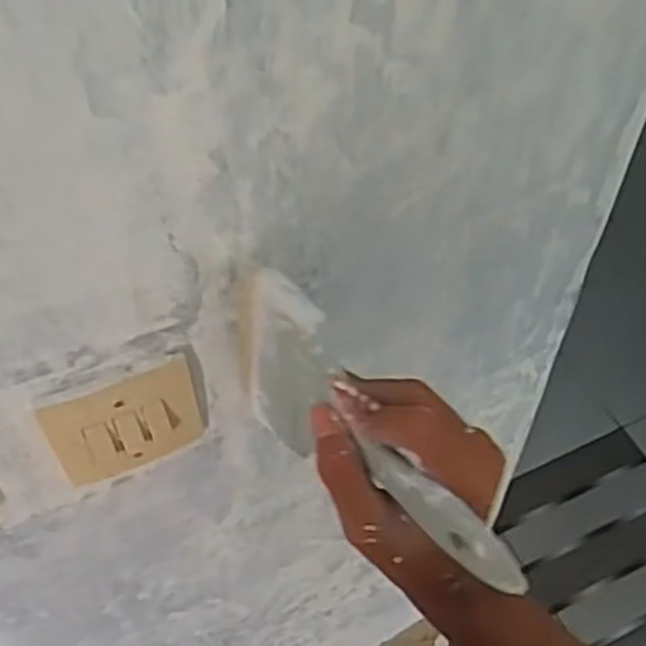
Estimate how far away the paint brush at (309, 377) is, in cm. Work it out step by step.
Opposite edges: (250, 271), (508, 595)
Real size across the line of sight ~ 19.5 cm
Apparent size = sqrt((508 - 250)**2 + (595 - 271)**2) = 414 px
Focal length ~ 820 px
Distance = focal length * real size / apparent size = 820 * 19.5 / 414 = 38.6 cm
